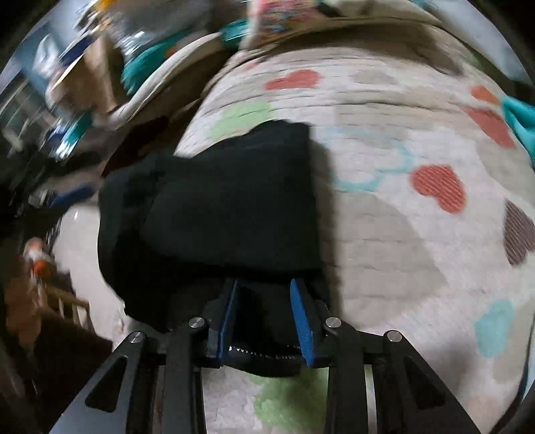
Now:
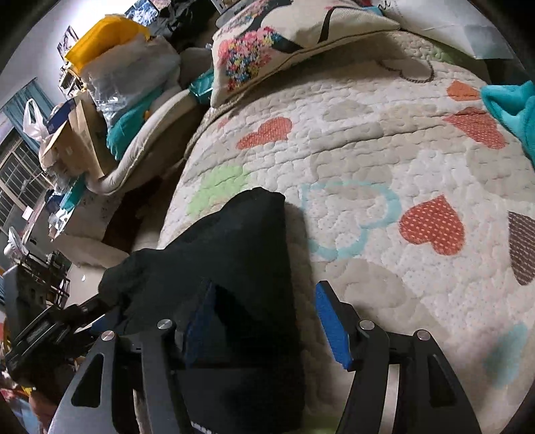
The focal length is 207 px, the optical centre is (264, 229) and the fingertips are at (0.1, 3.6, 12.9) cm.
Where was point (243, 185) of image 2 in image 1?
[267, 118]
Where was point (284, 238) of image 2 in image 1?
[306, 164]
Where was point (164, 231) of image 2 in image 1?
[179, 152]
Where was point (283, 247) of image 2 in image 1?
[304, 170]
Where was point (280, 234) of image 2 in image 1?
[303, 159]
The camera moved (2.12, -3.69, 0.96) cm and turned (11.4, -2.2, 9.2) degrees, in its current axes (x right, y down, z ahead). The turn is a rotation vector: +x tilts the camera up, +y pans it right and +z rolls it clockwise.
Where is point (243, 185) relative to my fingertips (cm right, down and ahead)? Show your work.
In image 1: (267, 118)
Lens distortion: noticeable, but triangulation still works here
Corrected for the turn = (267, 118) rotated by (-11.4, 2.2, -9.2) degrees = (261, 167)
Shift in x = 261 - 243 = 18 px
Pixels from centre = 261 - 264 = -3 px
Depth = (focal length * move right - pixels from centre * move ahead) / shift = (207 * 2.12 - (-3) * 0.96) / 18 = (438.84 - (-2.88)) / 18 = 441.72 / 18 = 24.5 cm
Right of the camera ~ -2.6 cm
Down from the camera ~ -5.4 cm
From the fingertips = (right, down, depth) - fingertips = (-2.6, -5.4, 24.5) - (0.1, 3.6, 12.9) = (-2.7, -9.0, 11.6) cm
Between the fingers? no
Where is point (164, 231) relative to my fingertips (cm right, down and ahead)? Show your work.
In image 1: (179, 152)
Lens distortion: too large to triangulate
Estimated depth ~ 30.5 cm
Right of the camera ~ -16.1 cm
Down from the camera ~ 0.3 cm
From the fingertips = (right, down, depth) - fingertips = (-16.1, 0.3, 30.5) - (0.1, 3.6, 12.9) = (-16.2, -3.3, 17.6) cm
Between the fingers? no
